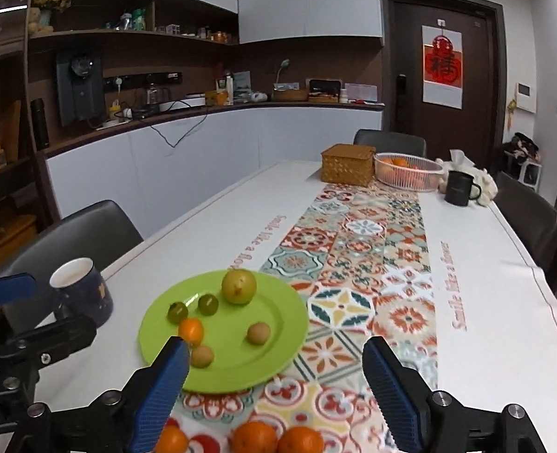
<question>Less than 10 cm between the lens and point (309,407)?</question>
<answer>no</answer>
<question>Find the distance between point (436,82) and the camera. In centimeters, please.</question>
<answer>183.1 cm</answer>
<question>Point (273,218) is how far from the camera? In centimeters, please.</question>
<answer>67.6 cm</answer>
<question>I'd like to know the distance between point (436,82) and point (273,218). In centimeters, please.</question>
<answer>206.4 cm</answer>
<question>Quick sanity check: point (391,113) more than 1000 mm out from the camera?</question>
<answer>yes</answer>
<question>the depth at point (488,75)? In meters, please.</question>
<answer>1.596 m</answer>
